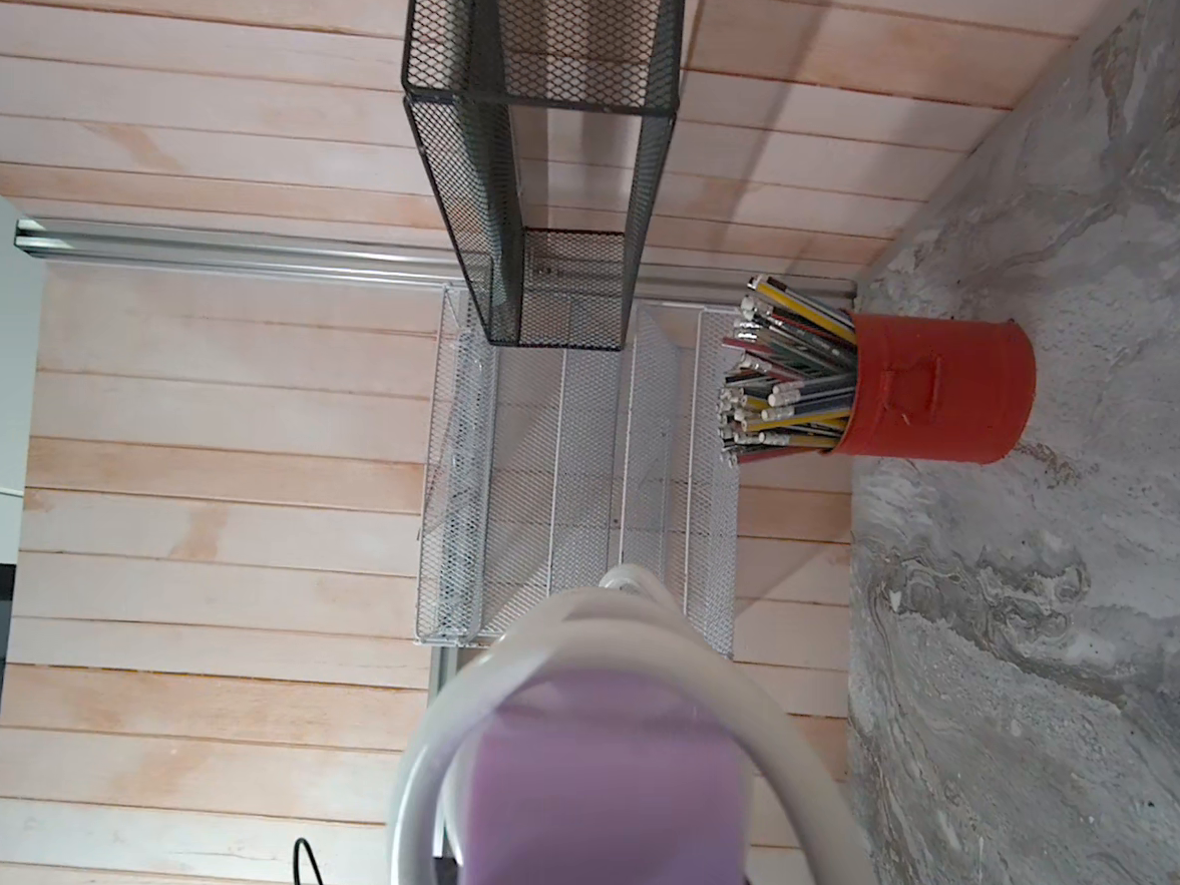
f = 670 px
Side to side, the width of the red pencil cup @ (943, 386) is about 113 mm.
